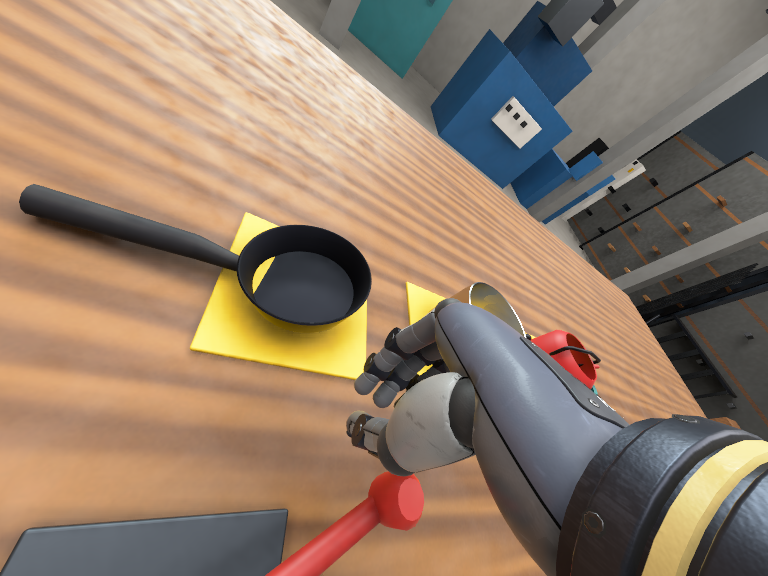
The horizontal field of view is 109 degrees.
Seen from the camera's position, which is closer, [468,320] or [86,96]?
[468,320]

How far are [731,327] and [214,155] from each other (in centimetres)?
707.1

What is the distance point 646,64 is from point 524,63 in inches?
154.97

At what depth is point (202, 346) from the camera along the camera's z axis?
21.3 centimetres

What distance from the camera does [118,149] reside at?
25.4cm

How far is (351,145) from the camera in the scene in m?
0.52

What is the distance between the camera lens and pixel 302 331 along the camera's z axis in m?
0.25

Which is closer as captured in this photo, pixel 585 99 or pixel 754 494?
pixel 754 494

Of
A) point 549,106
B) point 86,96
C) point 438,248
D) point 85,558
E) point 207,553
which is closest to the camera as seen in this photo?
point 85,558

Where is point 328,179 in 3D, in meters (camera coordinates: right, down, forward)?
(-0.087, -0.170, 0.426)

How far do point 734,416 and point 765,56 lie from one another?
15.630ft

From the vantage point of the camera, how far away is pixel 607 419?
0.234 feet

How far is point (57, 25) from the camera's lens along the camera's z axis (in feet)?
0.91

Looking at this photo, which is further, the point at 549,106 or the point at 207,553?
the point at 549,106

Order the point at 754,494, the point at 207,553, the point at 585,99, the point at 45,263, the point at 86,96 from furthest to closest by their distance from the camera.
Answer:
the point at 585,99, the point at 86,96, the point at 45,263, the point at 207,553, the point at 754,494

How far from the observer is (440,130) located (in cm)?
404.7

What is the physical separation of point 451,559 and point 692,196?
799.5 cm

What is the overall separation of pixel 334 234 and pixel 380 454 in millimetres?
232

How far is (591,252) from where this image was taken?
641.5 cm

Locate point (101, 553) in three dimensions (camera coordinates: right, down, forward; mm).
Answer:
(-145, 136, 140)

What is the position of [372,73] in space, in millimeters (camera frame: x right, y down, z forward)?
(-153, -2852, 3616)

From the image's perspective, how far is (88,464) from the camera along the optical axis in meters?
0.16

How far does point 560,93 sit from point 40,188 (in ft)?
17.91
